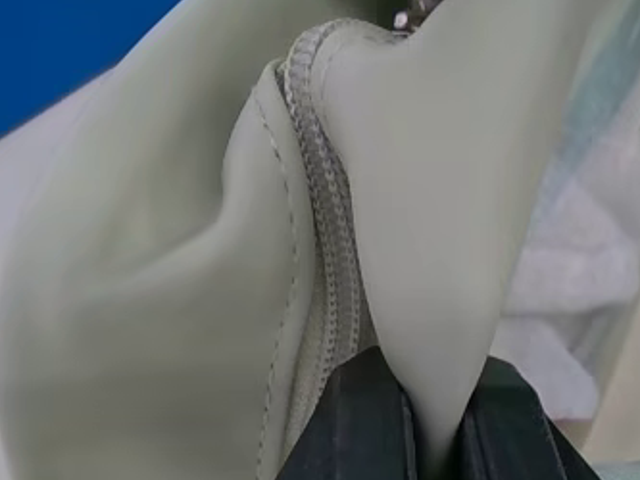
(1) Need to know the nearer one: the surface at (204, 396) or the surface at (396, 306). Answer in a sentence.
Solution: Of the surface at (396, 306) and the surface at (204, 396), the one nearer the lens is the surface at (396, 306).
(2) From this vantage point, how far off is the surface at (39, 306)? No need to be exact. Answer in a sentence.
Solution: Seen from the camera, the surface at (39, 306) lies at a depth of 97 millimeters.
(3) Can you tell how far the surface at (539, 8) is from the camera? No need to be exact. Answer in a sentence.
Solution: Measured from the camera, the surface at (539, 8) is 93 millimeters away.
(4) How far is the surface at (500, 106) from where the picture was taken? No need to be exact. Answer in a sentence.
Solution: By my estimate, the surface at (500, 106) is 85 millimeters from the camera.
